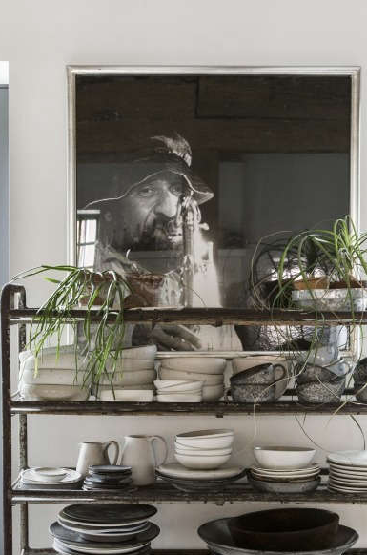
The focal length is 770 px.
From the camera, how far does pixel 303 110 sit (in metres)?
2.48

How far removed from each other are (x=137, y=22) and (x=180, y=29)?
0.14 metres

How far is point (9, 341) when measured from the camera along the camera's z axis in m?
2.01

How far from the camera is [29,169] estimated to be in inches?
95.4

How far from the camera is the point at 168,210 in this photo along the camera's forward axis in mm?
2433

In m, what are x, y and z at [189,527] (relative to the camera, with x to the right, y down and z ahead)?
(0.02, 0.80, 2.42)

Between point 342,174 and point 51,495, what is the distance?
133 centimetres

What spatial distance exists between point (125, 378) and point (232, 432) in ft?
1.15

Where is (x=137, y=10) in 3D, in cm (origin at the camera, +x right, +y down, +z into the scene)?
(-15, -84, 246)

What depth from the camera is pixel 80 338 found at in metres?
2.09

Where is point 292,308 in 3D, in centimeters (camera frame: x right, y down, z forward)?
(29, 9, 210)

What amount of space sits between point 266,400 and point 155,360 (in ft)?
1.13

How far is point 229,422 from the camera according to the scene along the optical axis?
96.1 inches

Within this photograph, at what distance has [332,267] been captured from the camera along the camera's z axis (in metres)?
2.28

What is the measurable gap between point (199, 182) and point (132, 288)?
18.4 inches

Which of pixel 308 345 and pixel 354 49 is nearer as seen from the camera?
pixel 308 345

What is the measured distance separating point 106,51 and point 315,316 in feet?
3.57

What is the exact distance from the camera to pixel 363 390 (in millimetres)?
2061

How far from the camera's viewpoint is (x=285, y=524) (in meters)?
2.25
